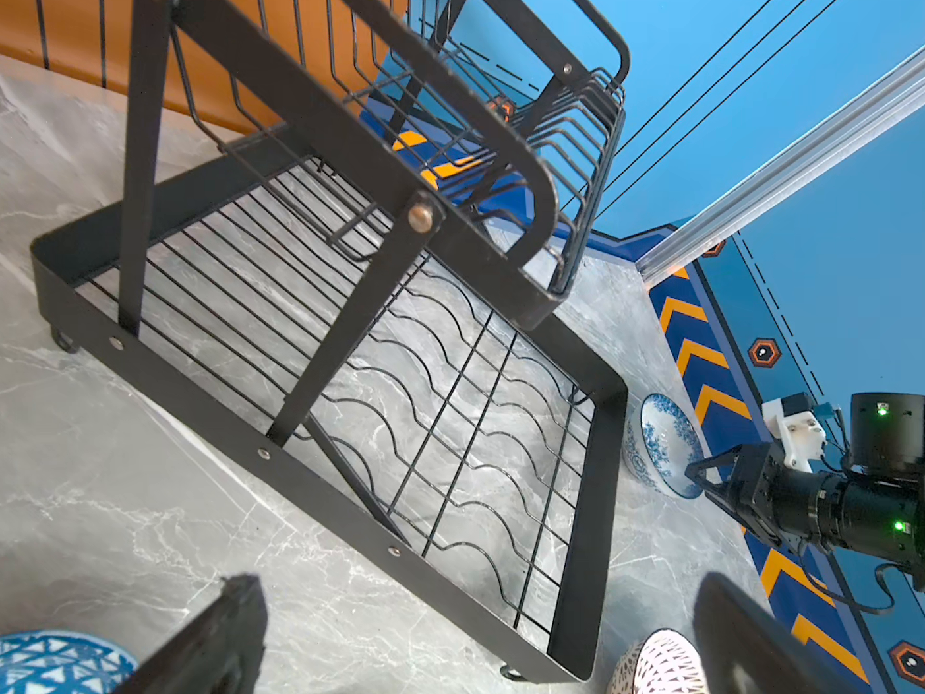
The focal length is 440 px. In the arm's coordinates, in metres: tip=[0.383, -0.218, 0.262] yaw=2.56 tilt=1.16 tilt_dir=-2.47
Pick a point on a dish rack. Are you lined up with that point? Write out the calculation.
Dish rack: at (246, 319)
Spot straight below the gripper: (234, 644)
Gap right in the image: about -0.048 m (measured in the arm's xy plane; from this camera angle, the point appears right of the landing spot)
Gap up in the image: about 0.200 m
Image right, in the arm's axes = (cos(yaw), sin(yaw)) = (cos(2.56), sin(2.56)) = (-0.836, 0.549)
Image up, in the arm's axes = (-sin(yaw), cos(yaw)) = (-0.549, -0.836)
Move = gap right * image right + gap up * image up = -0.048 * (-0.836, 0.549) + 0.200 * (-0.549, -0.836) = (-0.070, -0.194) m
Target = tip + move = (0.383, -0.218) + (-0.070, -0.194) = (0.313, -0.412) m
Length of the move = sqrt((-0.070)^2 + (-0.194)^2) = 0.206 m
Lined up (within 0.02 m)? 0.206 >= 0.02, so no
